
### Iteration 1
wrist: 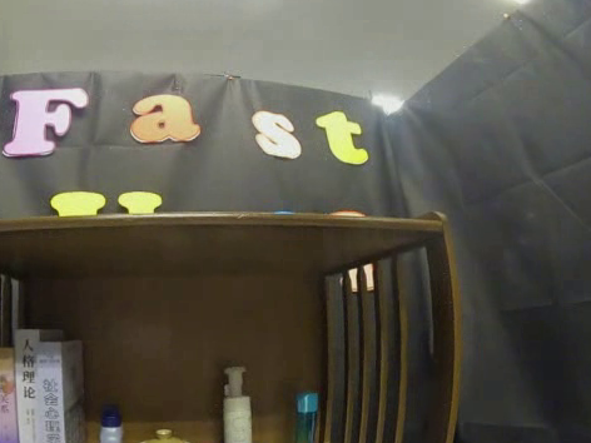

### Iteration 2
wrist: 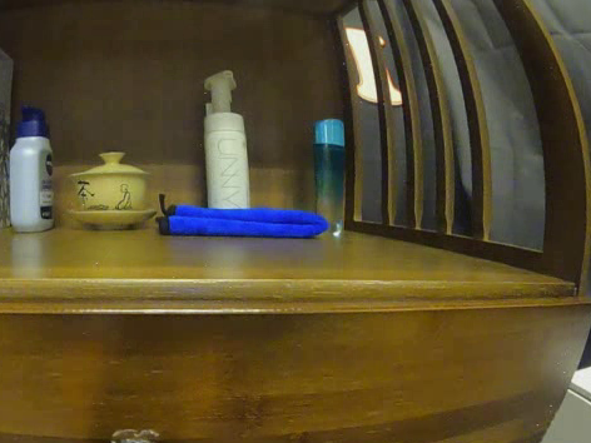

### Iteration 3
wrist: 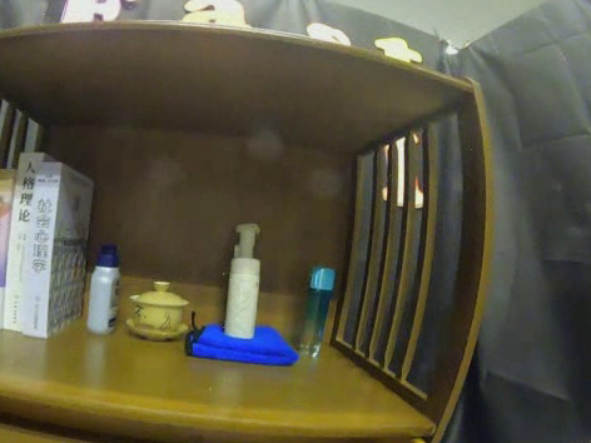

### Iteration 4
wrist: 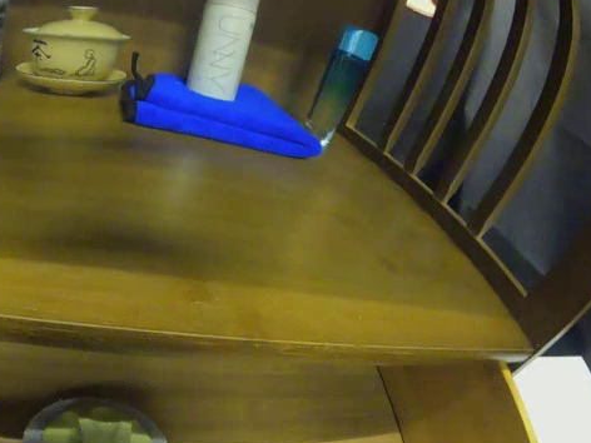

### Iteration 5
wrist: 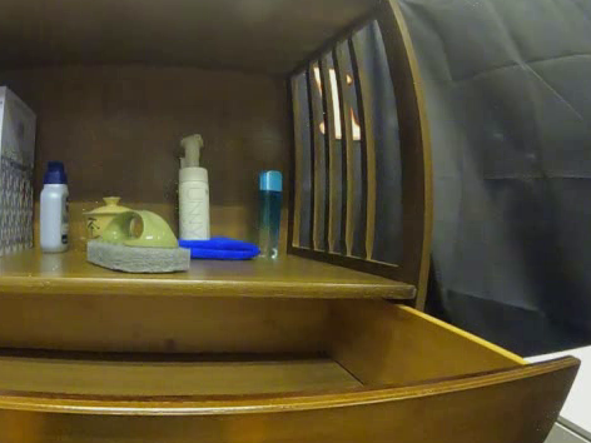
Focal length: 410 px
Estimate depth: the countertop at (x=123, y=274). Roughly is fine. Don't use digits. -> Three hundred fifteen millimetres
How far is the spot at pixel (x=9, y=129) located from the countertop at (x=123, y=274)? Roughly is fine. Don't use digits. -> Three hundred fourteen millimetres
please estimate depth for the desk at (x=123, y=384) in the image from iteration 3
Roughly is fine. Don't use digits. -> Three hundred twenty-one millimetres
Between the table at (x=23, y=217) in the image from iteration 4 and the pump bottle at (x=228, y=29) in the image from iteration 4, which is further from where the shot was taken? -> The pump bottle
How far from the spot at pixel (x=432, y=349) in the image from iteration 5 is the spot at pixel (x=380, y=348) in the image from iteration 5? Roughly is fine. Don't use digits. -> Eighty-one millimetres
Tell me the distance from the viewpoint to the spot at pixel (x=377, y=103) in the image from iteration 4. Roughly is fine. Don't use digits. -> Four hundred forty millimetres
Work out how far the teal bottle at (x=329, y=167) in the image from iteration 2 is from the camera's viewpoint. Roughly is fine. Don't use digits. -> Four hundred fifty-seven millimetres
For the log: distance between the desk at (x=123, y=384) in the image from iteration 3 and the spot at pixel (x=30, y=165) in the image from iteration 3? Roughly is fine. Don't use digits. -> Three hundred forty-one millimetres
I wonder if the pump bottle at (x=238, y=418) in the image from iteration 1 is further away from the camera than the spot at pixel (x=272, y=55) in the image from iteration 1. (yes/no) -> No
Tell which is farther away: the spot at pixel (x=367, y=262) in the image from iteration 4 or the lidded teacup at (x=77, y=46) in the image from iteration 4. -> The lidded teacup at (x=77, y=46) in the image from iteration 4
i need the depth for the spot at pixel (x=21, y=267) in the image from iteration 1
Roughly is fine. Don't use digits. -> Four hundred sixty-one millimetres
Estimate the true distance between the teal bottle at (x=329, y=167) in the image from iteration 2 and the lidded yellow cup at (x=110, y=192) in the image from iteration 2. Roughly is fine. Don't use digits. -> Two hundred thirty-six millimetres
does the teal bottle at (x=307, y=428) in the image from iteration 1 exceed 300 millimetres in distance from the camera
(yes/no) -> Yes
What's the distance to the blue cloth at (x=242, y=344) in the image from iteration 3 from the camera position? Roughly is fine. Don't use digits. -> Four hundred ninety-three millimetres
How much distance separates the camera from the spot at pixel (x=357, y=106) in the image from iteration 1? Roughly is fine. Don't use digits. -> One thousand five hundred eighty-nine millimetres
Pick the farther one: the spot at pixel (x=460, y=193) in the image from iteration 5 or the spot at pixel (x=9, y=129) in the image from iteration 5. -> The spot at pixel (x=460, y=193) in the image from iteration 5
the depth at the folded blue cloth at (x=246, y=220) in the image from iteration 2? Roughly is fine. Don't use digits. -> Three hundred forty-five millimetres
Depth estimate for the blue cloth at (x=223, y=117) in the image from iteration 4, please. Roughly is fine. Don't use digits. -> Two hundred seventy-three millimetres
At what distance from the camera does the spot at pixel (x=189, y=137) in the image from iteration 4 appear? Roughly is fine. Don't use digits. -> Two hundred sixty-three millimetres
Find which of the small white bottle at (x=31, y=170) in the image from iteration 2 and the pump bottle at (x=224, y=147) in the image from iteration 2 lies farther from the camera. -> The pump bottle
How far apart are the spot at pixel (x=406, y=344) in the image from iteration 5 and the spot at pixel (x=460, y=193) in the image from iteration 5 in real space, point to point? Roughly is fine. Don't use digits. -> Nine hundred fifty-one millimetres
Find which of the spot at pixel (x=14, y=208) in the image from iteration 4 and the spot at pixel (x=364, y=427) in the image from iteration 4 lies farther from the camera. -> The spot at pixel (x=364, y=427) in the image from iteration 4
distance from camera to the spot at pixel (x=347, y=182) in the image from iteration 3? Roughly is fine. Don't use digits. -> Seven hundred twenty-five millimetres
